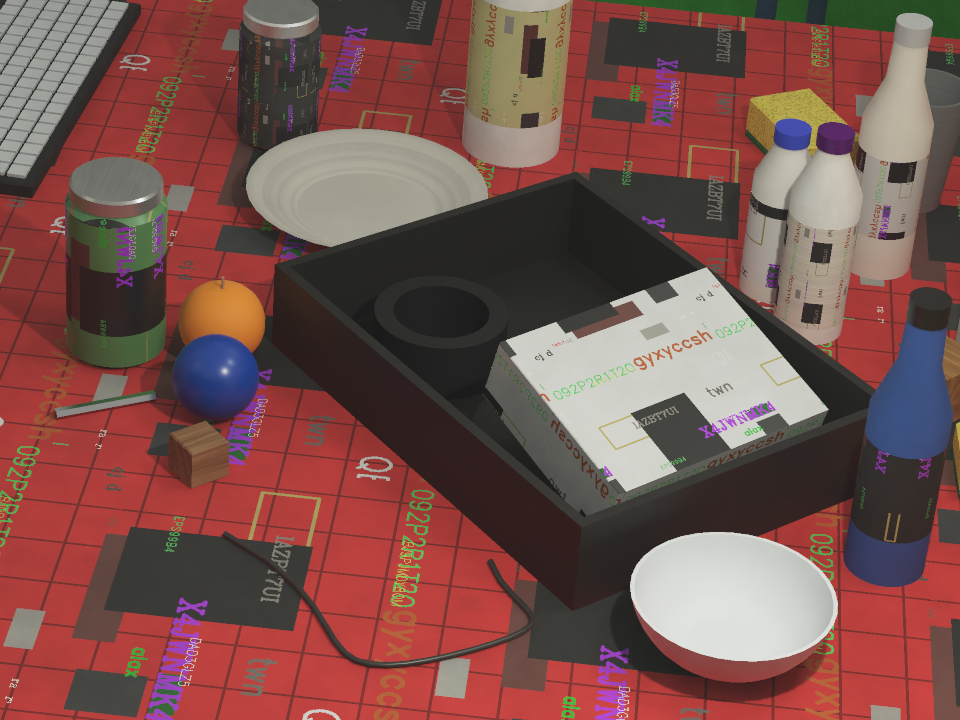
3 ft: is the jar at <116, 263> farther than that from the camera? True or false? True
What's the depth of pixel <357, 326> in this frame in feet? ~7.4 ft
Estimate depth: the bottle at <820, 239>. Measure in feet. ~7.8 ft
what depth is pixel <88, 626> at
Measure in feet. ~6.8 ft
Which is closer to the camera if you compare pixel <682, 601> and pixel <112, 147>? Pixel <682, 601>
Checking: how far is pixel <431, 363> from my camera right now in feet? ~7.6 ft
